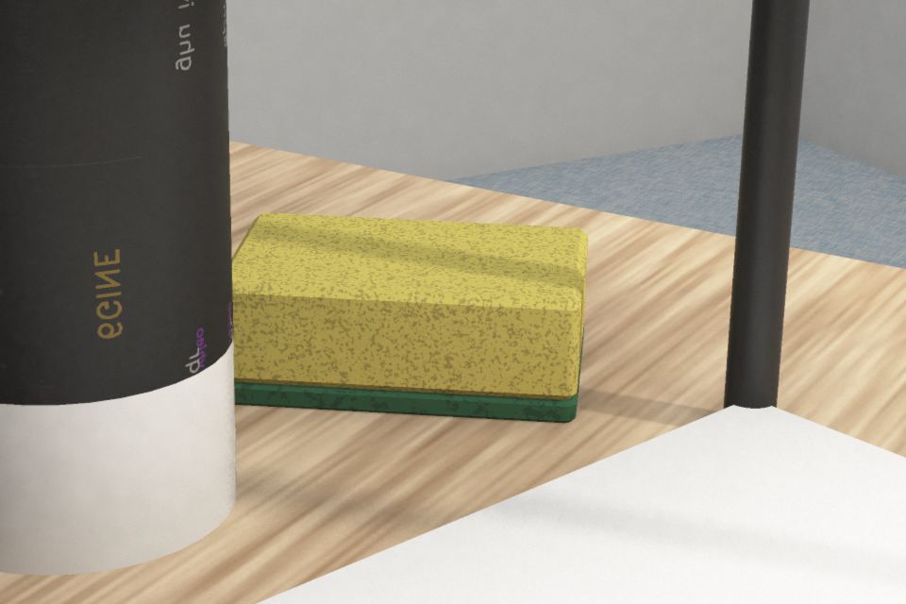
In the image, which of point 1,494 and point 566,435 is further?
point 566,435

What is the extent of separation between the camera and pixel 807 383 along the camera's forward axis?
544 mm

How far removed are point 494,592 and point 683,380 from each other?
14.3cm

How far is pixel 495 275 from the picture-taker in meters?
0.52

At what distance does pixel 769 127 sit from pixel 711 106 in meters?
3.48

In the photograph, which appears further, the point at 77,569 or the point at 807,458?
the point at 807,458

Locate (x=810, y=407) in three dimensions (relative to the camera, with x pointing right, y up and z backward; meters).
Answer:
(0.093, -0.027, -0.529)

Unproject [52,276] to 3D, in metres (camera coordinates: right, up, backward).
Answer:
(-0.082, 0.005, -0.414)

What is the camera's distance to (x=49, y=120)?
40.2cm

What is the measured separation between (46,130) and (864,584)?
0.19 metres

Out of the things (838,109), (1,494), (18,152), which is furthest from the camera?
(838,109)

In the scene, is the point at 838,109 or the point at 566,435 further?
the point at 838,109

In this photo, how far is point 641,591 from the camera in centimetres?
41.9

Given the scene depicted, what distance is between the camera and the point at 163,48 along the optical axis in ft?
1.34

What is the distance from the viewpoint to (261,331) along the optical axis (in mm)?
515

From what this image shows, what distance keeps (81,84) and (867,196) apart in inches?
130.96

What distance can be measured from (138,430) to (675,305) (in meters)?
0.21

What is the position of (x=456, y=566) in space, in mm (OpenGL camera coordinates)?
(1, -56, -428)

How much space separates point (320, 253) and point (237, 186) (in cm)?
16.8

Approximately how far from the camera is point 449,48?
358.4 cm

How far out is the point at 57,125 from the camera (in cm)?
40.3

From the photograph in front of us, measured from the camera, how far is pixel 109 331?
0.42m

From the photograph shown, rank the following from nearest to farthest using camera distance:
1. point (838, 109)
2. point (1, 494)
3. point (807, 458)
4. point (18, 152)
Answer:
1. point (18, 152)
2. point (1, 494)
3. point (807, 458)
4. point (838, 109)
